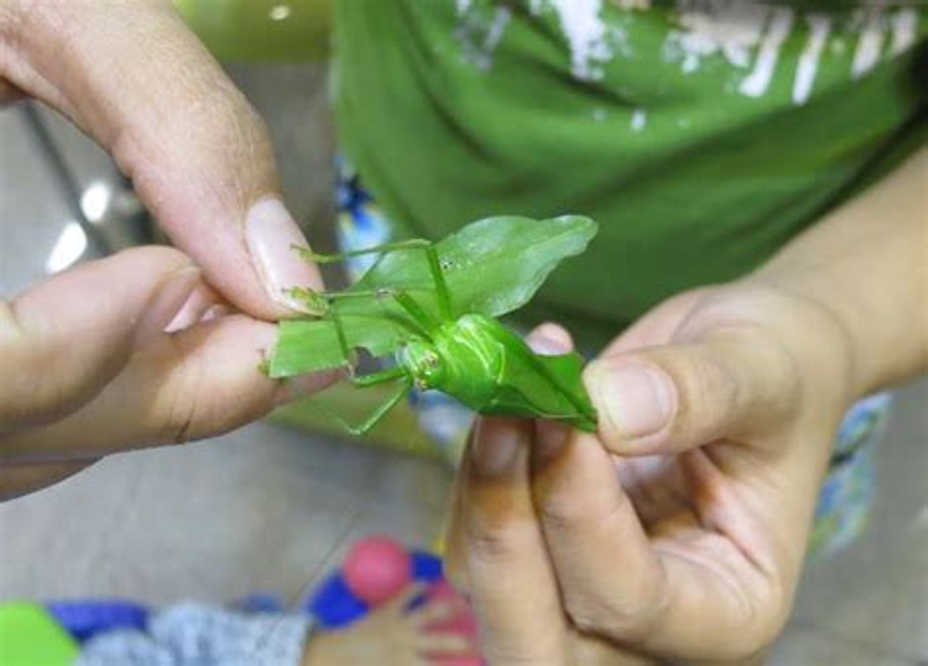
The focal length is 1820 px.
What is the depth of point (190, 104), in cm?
30.3
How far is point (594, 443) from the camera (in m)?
0.32
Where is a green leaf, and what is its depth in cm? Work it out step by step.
Location: (468, 275)
Edge pixels: (273, 357), (594, 224)
Apparent span = √((594 - 273)² + (357 - 224)²) = 347 px
Physical span ≈ 5.8 cm
Depth = focal length × physical span / apparent span = 1820 × 5.8 / 347 = 30.4 cm
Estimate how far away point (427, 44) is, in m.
0.40
